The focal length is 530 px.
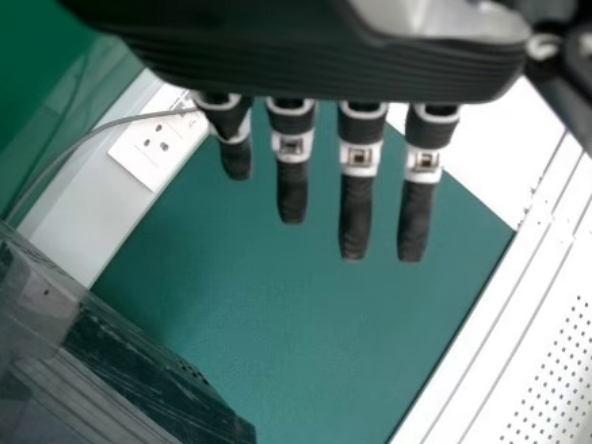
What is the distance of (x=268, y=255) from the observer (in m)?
0.61

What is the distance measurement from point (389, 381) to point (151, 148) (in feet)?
1.30

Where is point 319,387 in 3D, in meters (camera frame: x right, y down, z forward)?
(0.026, 0.197, 0.611)

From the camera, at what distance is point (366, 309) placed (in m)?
0.63

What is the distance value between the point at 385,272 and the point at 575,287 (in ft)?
0.95

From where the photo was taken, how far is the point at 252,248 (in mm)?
611

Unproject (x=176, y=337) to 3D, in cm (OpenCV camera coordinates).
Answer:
(-13.5, 13.0, 58.3)

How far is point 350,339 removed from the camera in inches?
24.56

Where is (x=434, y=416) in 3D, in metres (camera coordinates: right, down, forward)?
(0.171, 0.246, 0.626)

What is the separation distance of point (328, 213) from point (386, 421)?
268mm

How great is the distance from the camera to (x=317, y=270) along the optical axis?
62.6cm

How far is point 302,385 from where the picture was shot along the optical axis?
608 millimetres

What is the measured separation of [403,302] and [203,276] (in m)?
0.24

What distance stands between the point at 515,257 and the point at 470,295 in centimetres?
8.4

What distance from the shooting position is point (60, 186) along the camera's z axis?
0.56 meters

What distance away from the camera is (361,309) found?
630 mm

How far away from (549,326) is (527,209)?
0.17m

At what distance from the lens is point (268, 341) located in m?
0.61
